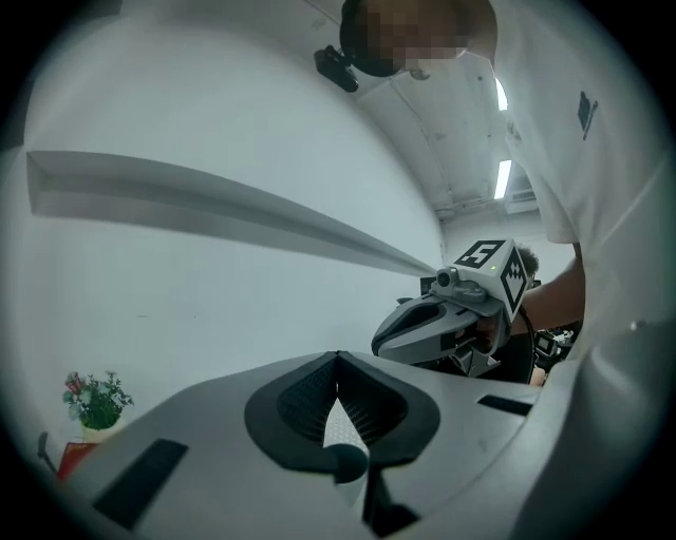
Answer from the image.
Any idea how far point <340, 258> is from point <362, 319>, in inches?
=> Approx. 17 inches
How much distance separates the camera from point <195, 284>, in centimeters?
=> Approx. 46 centimeters
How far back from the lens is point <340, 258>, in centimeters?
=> Approx. 96 centimeters
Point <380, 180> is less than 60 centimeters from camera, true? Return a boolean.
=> False
